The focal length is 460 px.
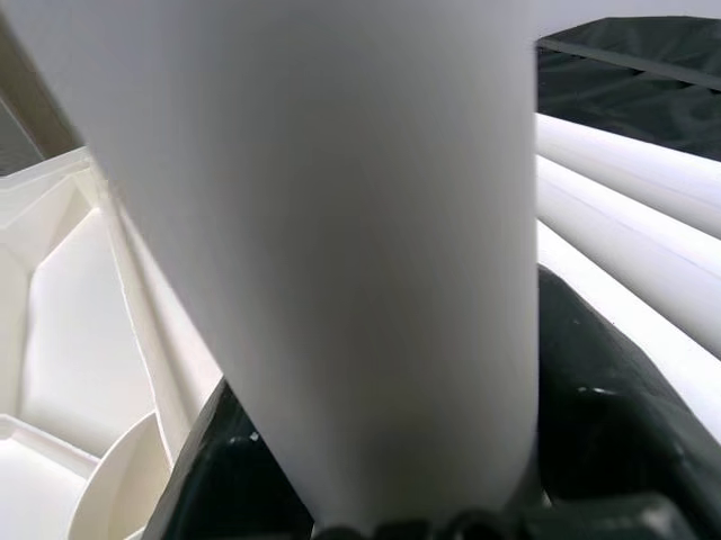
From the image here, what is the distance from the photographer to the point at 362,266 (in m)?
0.058

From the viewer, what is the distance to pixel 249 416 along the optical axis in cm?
6.1

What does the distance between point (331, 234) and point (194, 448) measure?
34 millimetres

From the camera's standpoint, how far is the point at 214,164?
2.06 inches

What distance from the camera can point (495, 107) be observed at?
0.056 meters

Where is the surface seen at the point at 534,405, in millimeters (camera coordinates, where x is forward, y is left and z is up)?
(61, -23, -19)

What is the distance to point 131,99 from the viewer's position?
0.166ft

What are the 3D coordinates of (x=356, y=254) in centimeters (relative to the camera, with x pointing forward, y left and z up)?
(5.7, 0.1, 0.1)

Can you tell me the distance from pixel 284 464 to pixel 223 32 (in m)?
0.052

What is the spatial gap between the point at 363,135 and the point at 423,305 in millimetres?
25

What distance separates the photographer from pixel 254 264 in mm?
58

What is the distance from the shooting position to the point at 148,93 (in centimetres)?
5.0

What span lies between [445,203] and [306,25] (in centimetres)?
2.6

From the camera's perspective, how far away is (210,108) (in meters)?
0.050

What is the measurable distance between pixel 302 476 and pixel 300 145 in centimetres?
4.3

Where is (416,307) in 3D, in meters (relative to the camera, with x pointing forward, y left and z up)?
(0.063, -0.008, -0.006)

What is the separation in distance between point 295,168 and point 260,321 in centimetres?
2.2

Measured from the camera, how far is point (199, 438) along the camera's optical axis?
0.200ft
